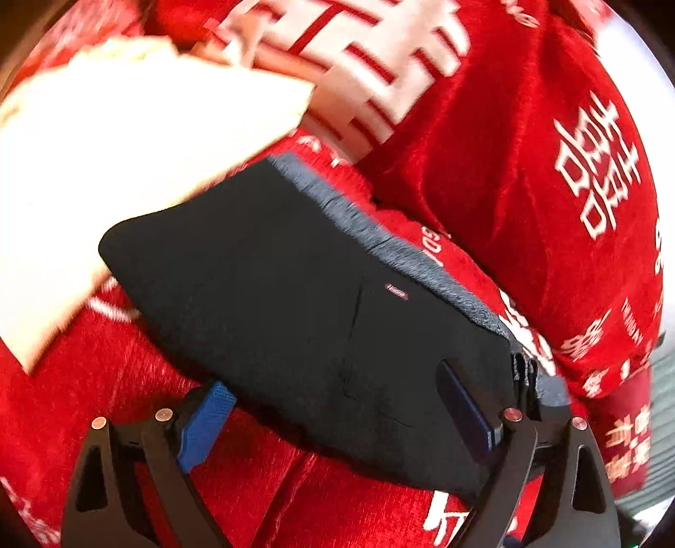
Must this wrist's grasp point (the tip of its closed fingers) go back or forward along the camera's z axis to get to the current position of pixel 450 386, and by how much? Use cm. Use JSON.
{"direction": "back", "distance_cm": 3.7}

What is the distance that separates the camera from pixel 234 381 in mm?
97

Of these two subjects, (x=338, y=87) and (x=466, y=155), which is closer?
(x=338, y=87)

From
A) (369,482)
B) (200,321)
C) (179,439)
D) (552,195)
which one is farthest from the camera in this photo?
(552,195)

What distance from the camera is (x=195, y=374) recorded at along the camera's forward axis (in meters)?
0.10

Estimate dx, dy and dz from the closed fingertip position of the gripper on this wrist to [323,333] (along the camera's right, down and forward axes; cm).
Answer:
(-0.9, -0.9, 1.0)

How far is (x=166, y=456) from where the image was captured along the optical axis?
0.167 ft

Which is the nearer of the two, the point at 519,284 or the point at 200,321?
the point at 200,321

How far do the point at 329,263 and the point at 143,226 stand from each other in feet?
0.37

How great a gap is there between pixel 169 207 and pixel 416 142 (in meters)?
0.31

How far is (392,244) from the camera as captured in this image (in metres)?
0.20

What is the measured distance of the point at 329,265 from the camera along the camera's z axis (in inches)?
6.43

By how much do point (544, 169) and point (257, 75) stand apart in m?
0.41

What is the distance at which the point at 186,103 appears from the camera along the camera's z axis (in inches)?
5.94

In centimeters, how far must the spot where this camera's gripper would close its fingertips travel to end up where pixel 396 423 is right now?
5.8

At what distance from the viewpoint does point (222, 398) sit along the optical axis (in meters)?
0.09

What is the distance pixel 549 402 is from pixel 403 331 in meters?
0.28

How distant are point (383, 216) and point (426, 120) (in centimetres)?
14.9

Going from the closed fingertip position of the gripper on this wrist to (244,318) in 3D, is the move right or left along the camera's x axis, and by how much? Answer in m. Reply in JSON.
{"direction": "left", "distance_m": 0.043}

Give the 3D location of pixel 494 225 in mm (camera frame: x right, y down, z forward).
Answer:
(238, -95, 341)

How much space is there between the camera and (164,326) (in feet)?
0.28

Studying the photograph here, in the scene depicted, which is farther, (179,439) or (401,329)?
(401,329)

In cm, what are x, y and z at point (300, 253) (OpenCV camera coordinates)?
(-2.3, -2.0, 15.2)

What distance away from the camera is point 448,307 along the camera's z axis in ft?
0.74

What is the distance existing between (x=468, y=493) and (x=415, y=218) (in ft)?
1.15

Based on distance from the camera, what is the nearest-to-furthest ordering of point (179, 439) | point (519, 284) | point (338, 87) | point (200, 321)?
point (179, 439) < point (200, 321) < point (338, 87) < point (519, 284)

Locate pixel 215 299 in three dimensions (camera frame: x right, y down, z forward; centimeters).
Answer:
(-5.5, 0.5, 10.7)
